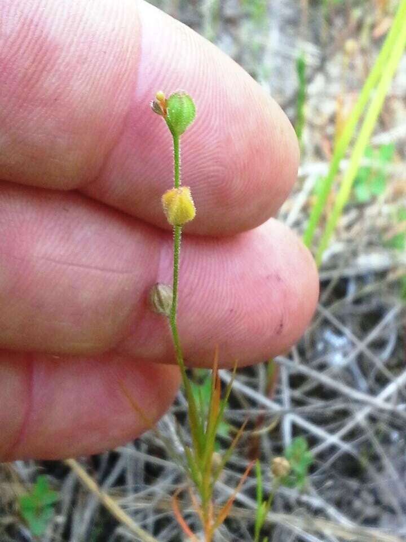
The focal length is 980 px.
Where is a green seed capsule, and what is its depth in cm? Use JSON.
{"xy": [180, 112], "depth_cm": 11.4}
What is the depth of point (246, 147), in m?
0.143
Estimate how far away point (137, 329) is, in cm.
15.4
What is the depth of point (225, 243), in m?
0.157
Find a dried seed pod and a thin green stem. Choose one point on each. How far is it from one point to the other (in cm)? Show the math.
Dried seed pod: pixel (179, 206), depth ~ 11.7 cm
Thin green stem: pixel (176, 266), depth ~ 12.4 cm
Gap in the image plane ~ 0.7 cm
Depth gap = 12.4 - 11.7 = 0.7 cm
Distance = sqrt(gap in the image plane**2 + depth gap**2) = sqrt(0.7**2 + 0.7**2) = 1.0 cm
